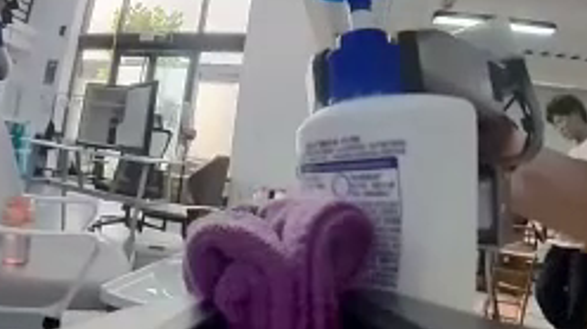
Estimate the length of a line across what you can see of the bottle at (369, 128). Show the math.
Real size ≈ 5.9 cm
Edge pixels: (299, 128), (476, 128)
Size in the image = 476 - 299 = 177 px
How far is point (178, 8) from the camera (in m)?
5.565
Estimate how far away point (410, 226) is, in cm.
10.1
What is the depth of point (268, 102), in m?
4.759
